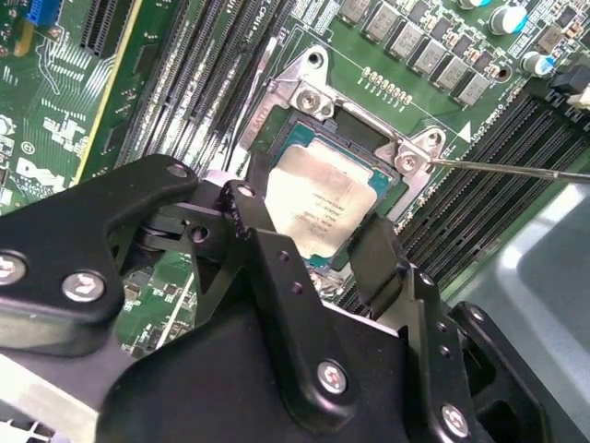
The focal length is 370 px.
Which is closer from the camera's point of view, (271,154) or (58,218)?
(58,218)

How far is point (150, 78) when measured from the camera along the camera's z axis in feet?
0.43

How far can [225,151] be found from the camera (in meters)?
0.15

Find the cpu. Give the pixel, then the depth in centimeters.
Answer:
[318,197], 15.0 centimeters

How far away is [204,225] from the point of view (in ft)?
0.34

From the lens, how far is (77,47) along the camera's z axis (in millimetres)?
130

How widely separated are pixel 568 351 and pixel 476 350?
0.05m

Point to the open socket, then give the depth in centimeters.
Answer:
[304, 92], 13.4 centimeters

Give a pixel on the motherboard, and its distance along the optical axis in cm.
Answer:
(51, 129), 14.4 cm

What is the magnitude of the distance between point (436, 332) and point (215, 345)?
5.5 centimetres

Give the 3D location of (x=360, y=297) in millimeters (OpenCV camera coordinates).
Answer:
(25, 28, 133)

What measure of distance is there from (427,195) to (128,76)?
123 millimetres

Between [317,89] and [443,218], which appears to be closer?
[317,89]

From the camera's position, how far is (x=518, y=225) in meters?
0.16

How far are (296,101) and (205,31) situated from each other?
0.04 meters

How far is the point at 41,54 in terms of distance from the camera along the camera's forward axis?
0.13m

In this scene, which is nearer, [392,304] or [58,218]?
[58,218]

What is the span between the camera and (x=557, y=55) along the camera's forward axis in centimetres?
13.0

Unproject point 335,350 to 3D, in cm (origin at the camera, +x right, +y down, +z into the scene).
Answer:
(0.8, 2.4, 6.7)

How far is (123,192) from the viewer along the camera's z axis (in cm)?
8.4
